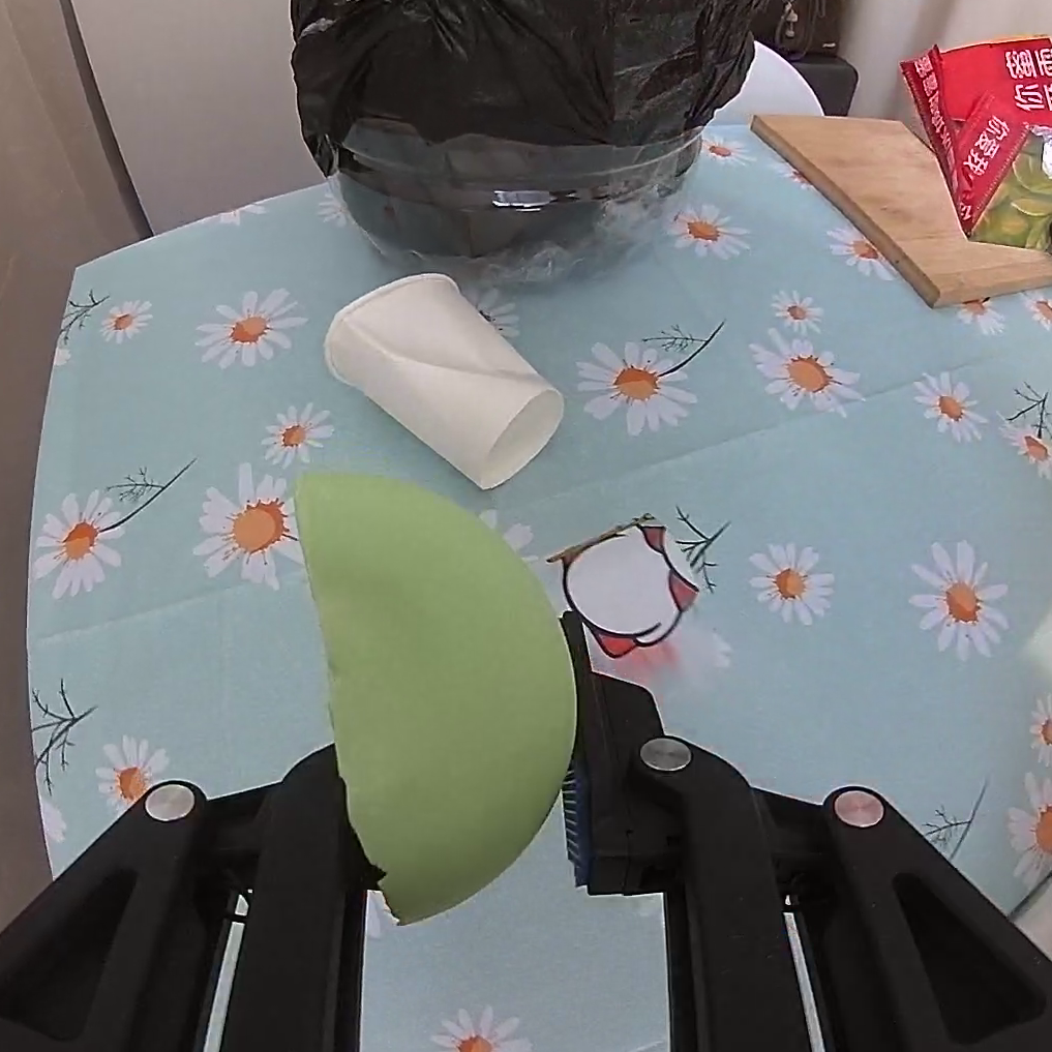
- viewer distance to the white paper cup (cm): 26
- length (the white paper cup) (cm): 10
